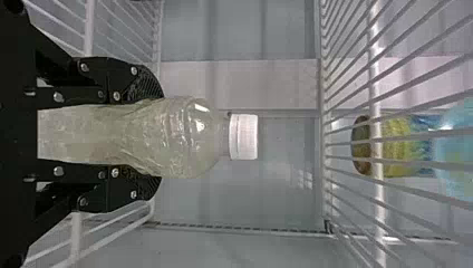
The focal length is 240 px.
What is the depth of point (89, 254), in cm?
27.8
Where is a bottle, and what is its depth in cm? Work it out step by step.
Location: (167, 136)
Opposite edges: (147, 99), (147, 173)
Span in pixels = 173 - 99 = 74 px
Actual span ≈ 4.5 cm
Distance from the camera = focal length · actual span / span in pixels = 240 · 4.5 / 74 = 14.6 cm
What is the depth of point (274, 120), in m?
0.412
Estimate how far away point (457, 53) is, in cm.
39.1
